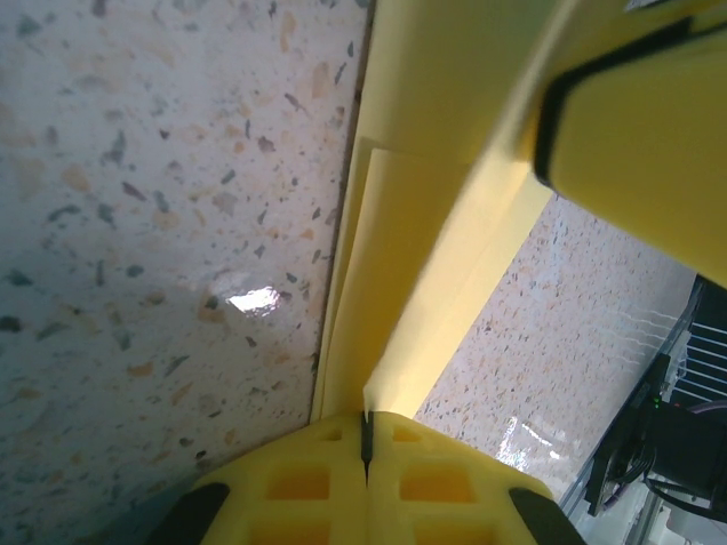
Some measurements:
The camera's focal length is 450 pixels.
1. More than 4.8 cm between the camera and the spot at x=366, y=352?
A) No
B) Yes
B) Yes
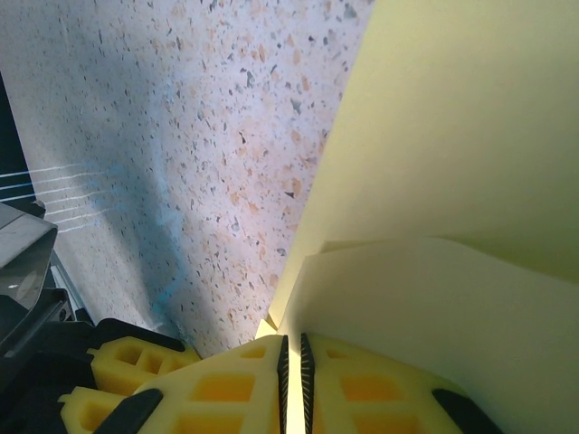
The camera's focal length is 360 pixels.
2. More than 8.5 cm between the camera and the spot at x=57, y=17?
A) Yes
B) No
A) Yes
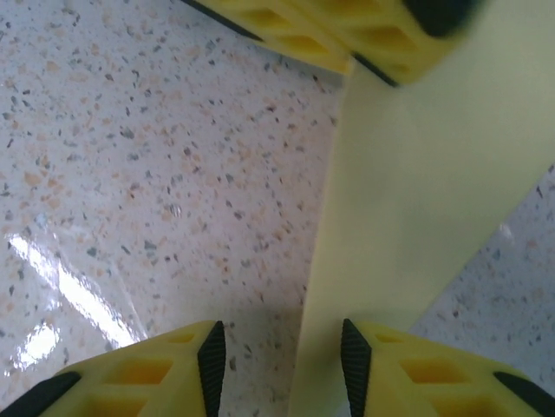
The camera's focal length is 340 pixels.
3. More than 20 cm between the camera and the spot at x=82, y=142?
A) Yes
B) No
B) No
